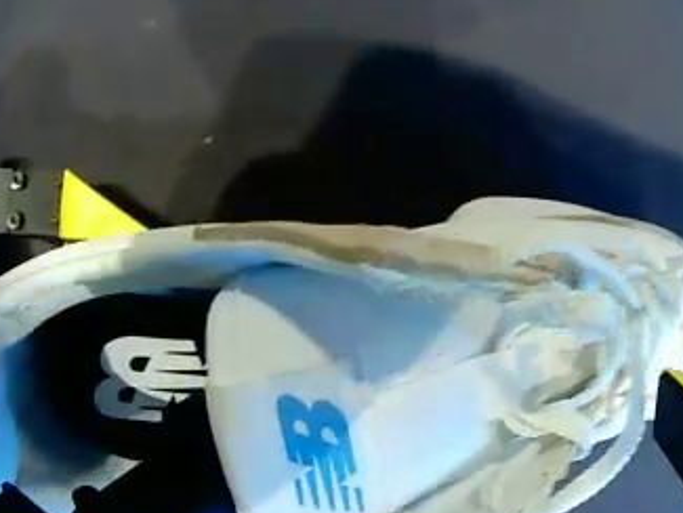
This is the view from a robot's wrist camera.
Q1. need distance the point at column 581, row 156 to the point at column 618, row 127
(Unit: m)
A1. Looks like 0.034 m.

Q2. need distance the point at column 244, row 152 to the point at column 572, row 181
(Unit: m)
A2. Looks like 0.153 m.

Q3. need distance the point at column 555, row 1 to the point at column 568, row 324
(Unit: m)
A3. Looks like 0.184 m.

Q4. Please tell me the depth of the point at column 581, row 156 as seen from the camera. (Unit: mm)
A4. 192 mm from the camera.

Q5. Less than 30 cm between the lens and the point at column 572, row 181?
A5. yes

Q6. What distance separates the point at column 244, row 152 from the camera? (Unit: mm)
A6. It's about 172 mm away.

